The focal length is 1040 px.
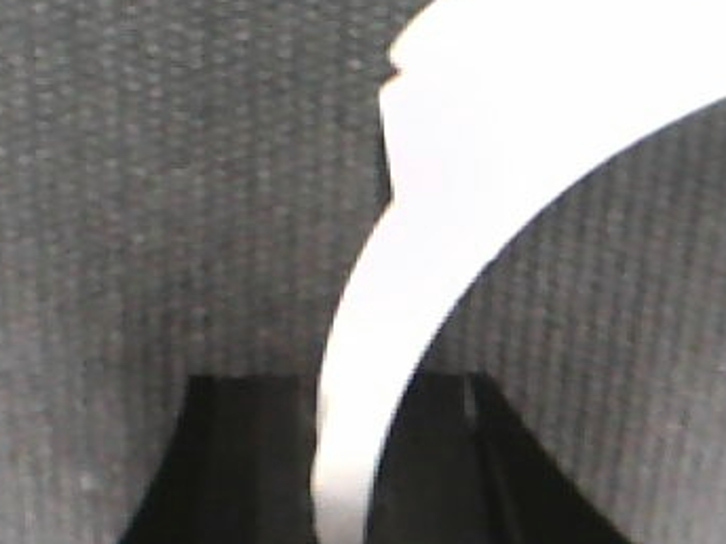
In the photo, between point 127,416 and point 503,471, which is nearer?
point 503,471

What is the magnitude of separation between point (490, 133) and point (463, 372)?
0.034 m

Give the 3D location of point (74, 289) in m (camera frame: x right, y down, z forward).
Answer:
(-0.031, 0.002, 0.113)

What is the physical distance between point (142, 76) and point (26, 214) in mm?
20

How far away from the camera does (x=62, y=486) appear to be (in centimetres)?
12.2

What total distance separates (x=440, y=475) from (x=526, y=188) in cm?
2.9

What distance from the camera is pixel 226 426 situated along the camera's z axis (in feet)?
0.341

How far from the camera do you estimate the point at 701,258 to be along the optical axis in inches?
4.39

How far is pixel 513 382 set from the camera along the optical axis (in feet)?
0.385

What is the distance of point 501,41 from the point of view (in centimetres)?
9.1

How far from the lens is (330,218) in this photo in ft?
0.355

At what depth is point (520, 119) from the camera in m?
0.088

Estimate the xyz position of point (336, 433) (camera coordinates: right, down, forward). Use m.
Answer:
(-0.003, 0.015, 0.101)

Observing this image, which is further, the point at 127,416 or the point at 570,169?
the point at 127,416

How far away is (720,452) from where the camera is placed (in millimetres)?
121

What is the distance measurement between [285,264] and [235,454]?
21mm

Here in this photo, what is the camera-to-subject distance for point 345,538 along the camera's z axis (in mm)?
99

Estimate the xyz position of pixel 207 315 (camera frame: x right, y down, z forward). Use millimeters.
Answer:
(-17, 5, 113)
